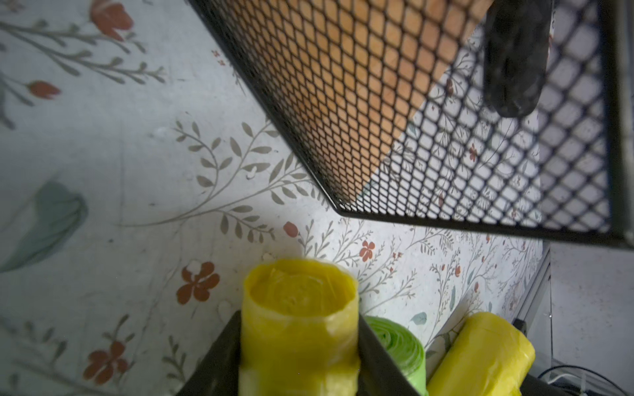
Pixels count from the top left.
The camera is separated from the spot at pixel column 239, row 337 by 79 mm.
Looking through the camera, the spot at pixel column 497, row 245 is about 276 mm away.
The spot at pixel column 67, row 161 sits 68 mm from the camera.
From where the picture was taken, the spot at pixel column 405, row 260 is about 167 mm away.
